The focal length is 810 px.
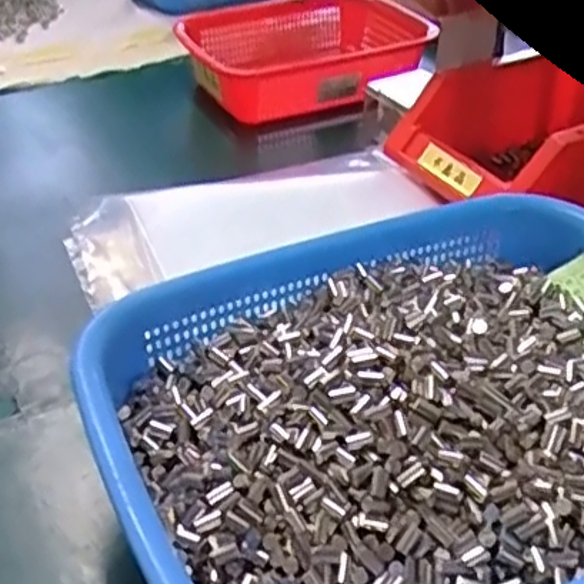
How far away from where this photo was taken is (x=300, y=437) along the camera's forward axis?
1.063 feet

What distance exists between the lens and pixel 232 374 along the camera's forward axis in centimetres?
36.3

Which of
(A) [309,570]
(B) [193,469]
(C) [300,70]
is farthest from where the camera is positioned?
(C) [300,70]

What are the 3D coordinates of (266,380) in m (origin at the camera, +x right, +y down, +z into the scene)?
(-0.011, 0.038, 0.352)

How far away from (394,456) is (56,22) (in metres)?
0.721

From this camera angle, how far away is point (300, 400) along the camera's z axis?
337mm

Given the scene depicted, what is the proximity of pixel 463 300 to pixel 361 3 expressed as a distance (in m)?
0.473

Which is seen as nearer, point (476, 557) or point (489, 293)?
point (476, 557)

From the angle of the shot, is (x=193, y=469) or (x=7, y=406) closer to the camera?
(x=193, y=469)

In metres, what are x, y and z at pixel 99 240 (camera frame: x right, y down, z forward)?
(-0.121, -0.032, 0.505)

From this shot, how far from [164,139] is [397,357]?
1.718 feet

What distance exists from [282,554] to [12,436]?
0.169 meters

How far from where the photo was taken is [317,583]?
0.287 m

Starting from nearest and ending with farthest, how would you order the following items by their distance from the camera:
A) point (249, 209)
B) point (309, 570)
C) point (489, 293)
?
point (309, 570), point (489, 293), point (249, 209)

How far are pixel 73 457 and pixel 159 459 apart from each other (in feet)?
0.234

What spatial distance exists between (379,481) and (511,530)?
50mm

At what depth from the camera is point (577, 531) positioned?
0.305 metres

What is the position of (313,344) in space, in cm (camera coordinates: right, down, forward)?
(1.0, 2.4, 36.6)

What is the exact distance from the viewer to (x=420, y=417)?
32.4 centimetres

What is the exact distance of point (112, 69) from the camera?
0.764 meters

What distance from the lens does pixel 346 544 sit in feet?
0.976

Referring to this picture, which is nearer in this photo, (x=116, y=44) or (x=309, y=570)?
(x=309, y=570)

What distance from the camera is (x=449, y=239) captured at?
441mm
